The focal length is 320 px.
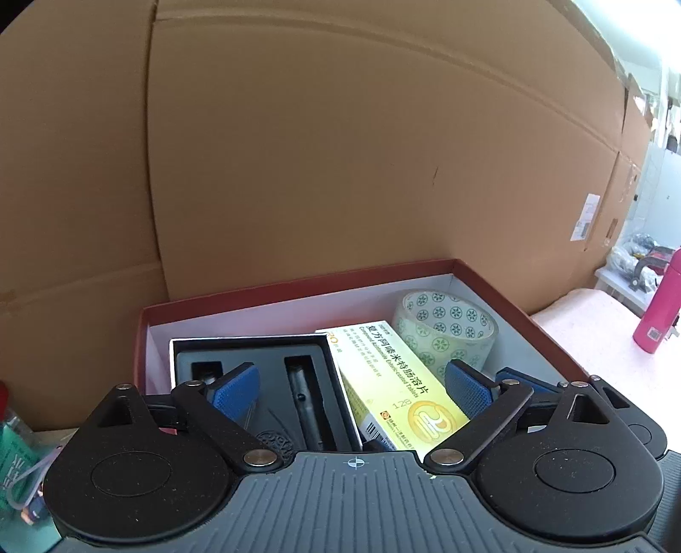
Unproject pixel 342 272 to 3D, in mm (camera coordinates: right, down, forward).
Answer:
(-7, -12, 249)

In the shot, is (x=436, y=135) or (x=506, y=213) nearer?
(x=436, y=135)

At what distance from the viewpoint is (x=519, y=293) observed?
0.427m

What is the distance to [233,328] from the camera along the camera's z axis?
22.1 centimetres

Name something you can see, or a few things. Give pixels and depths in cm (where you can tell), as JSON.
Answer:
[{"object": "red-rimmed container", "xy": [294, 284], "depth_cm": 23.1}, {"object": "pink bottle", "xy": [658, 315]}, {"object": "black foam-lined case", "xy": [264, 366]}, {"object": "yellow-green medicine box", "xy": [394, 379]}, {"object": "patterned tape roll", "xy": [445, 326]}]

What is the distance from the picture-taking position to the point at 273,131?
16.8cm

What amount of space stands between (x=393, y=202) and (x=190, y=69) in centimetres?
17.2

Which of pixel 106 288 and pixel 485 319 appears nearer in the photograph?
pixel 106 288

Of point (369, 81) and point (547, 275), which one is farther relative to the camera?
point (547, 275)

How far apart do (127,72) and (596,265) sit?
87.4cm

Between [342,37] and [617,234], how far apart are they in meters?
0.830

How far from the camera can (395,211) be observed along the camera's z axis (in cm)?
24.3

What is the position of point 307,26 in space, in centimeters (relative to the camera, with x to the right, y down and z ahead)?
(-2.6, -15.3, 13.7)

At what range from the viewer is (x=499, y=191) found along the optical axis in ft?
0.944

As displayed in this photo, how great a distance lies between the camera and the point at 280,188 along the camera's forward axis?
0.191 m

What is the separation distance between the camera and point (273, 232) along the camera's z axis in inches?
8.12

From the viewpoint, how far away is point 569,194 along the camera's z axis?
1.181ft

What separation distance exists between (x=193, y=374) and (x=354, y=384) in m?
0.093
